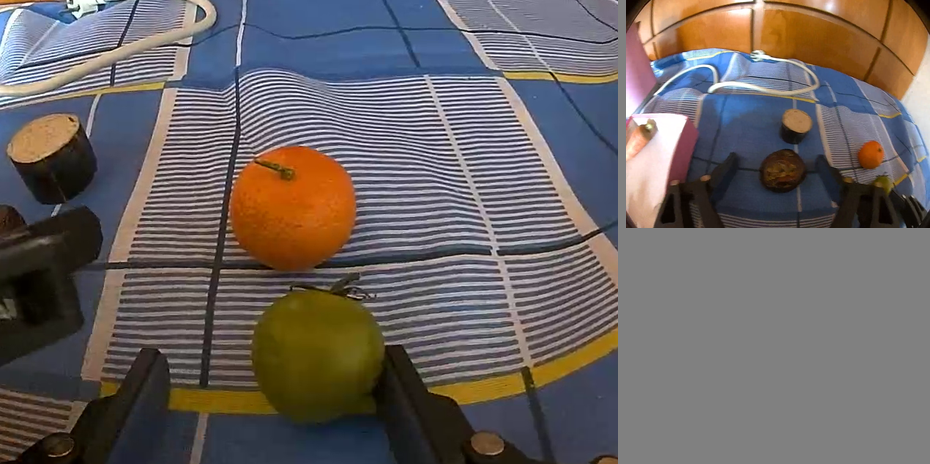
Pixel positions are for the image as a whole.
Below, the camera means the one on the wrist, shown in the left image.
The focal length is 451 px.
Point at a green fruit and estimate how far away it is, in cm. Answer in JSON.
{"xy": [317, 355], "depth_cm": 10.0}
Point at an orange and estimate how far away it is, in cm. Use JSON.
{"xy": [291, 209], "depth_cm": 12.7}
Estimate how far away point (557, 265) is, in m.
0.13
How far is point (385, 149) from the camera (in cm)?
17.7
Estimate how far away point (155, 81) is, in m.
0.23
